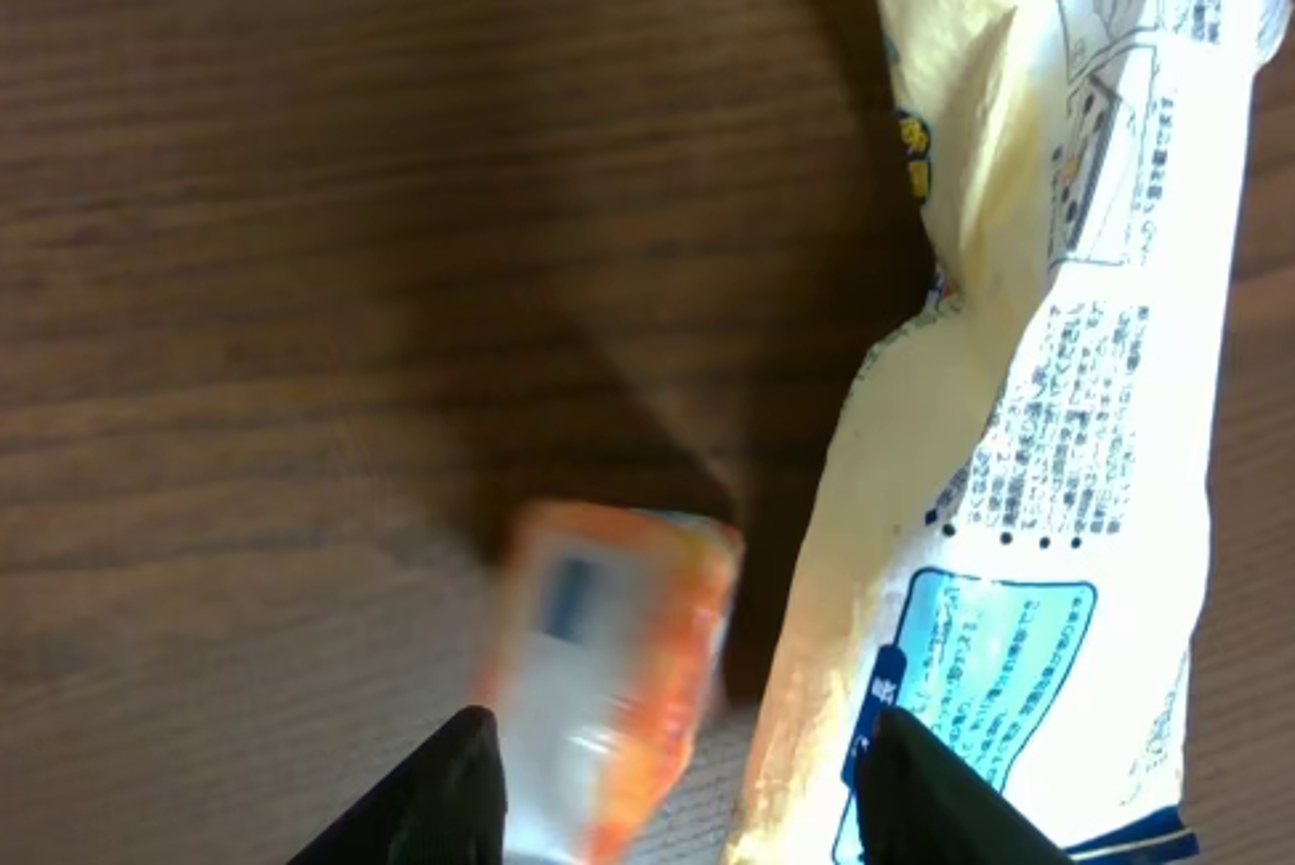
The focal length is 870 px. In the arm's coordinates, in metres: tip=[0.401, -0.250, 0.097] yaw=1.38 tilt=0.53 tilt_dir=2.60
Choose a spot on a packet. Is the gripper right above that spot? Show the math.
Packet: at (618, 578)
Where the gripper would land: (601, 652)
Error right in the image ≈ 0.003 m
Error up in the image ≈ 0.013 m
Image right, in the arm's axes = (cos(yaw), sin(yaw)) = (cos(1.38), sin(1.38)) = (0.190, 0.982)
Image up, in the arm's axes = (-sin(yaw), cos(yaw)) = (-0.982, 0.190)
Move = error right · image right + error up · image up = 0.003 · (0.190, 0.982) + 0.013 · (-0.982, 0.190) = (-0.012, 0.005) m
New position = tip + move = (0.401, -0.250) + (-0.012, 0.005) = (0.389, -0.245) m
Length of the move = √((-0.012)² + 0.005²) = 0.013 m
Lined up (within 0.02 m)? 0.013 < 0.02, so yes
